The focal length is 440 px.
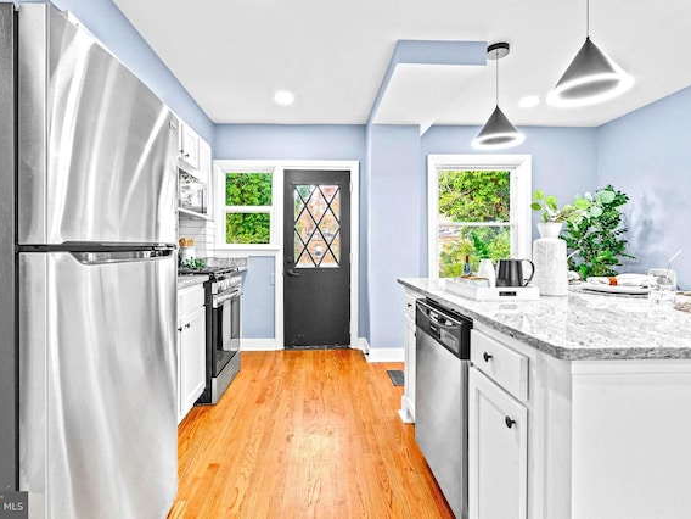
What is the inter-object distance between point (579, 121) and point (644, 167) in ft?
2.95

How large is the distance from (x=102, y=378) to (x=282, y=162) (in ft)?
13.1

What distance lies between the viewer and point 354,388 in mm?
3597

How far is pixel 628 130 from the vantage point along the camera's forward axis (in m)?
4.76

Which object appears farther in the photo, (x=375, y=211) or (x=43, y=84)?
(x=375, y=211)

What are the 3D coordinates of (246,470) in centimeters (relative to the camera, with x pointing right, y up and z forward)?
(-51, -109, 224)

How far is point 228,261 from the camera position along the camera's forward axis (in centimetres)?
466

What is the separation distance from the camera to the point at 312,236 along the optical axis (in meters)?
5.00

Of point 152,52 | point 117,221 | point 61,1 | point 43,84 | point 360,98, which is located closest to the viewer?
point 43,84

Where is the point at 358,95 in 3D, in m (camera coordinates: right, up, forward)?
(0.11, 1.51, 4.03)

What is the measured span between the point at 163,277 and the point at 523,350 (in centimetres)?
124

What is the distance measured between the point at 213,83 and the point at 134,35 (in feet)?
3.20

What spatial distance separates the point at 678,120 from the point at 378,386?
12.2 ft

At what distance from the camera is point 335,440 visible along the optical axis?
8.55 ft

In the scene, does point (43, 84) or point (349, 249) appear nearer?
point (43, 84)

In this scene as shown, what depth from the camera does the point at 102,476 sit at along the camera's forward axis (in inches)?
47.9

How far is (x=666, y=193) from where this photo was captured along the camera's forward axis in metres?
4.32

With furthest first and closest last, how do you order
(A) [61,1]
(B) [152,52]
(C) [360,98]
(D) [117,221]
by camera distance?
(C) [360,98] > (B) [152,52] > (A) [61,1] > (D) [117,221]

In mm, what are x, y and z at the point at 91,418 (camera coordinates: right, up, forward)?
(-688, -430, 1165)

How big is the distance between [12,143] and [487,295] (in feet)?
5.37

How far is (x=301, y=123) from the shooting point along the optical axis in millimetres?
4898

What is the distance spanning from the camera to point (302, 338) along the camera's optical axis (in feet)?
16.3

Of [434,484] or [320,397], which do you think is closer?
[434,484]
